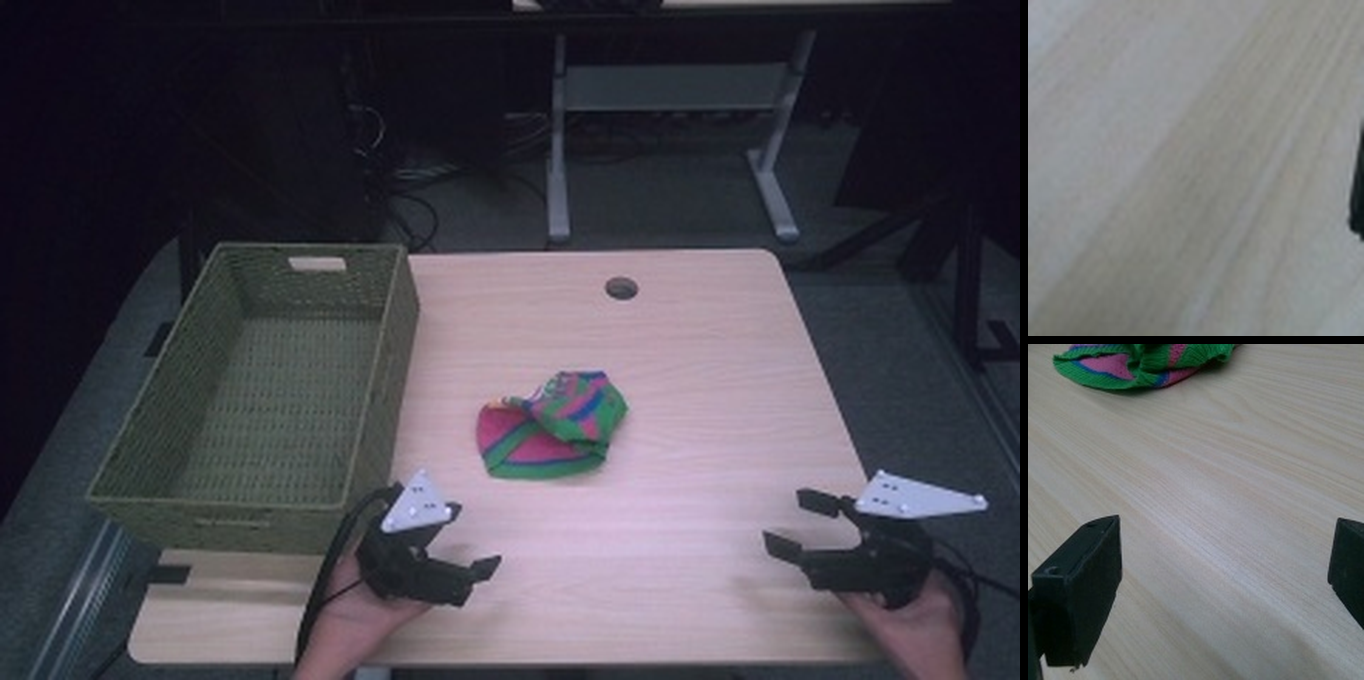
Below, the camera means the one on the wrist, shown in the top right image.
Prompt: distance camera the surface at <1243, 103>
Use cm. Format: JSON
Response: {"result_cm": 16.6}

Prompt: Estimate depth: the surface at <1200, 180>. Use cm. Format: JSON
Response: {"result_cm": 15.5}

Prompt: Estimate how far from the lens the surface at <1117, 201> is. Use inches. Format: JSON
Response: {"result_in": 5.8}

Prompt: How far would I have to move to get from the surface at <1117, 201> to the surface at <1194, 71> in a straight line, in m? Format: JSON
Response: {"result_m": 0.036}

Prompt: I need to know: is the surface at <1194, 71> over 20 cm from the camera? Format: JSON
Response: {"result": false}

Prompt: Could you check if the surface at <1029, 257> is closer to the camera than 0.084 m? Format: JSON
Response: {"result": false}

